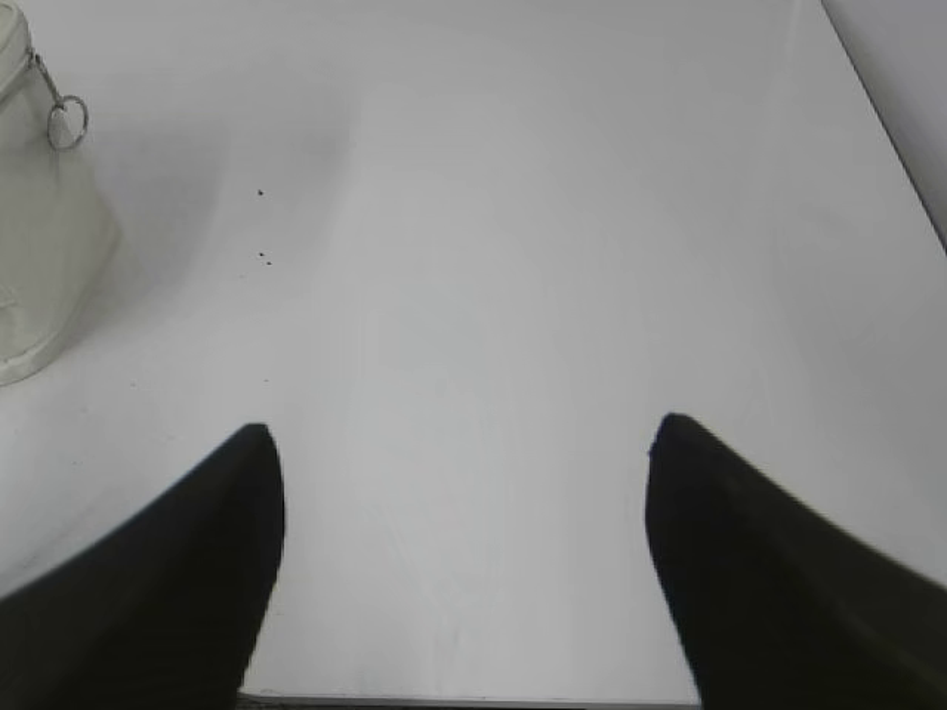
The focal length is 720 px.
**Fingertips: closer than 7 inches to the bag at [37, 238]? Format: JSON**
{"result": false}

